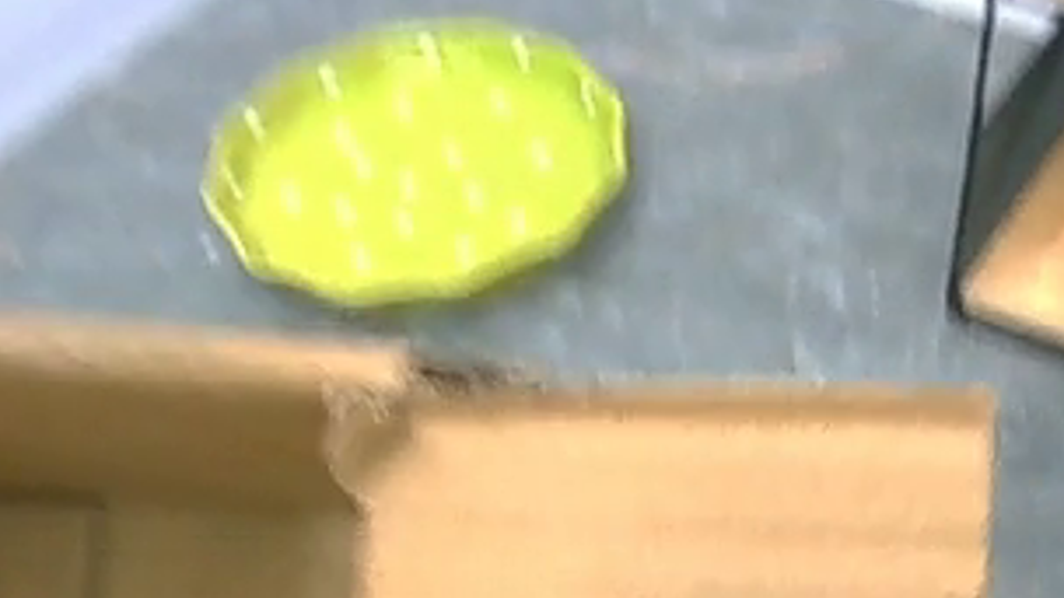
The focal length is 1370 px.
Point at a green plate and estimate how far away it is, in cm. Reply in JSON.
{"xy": [418, 162], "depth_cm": 65.8}
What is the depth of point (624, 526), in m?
0.18
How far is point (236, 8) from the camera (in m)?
0.76
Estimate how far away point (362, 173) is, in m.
0.65
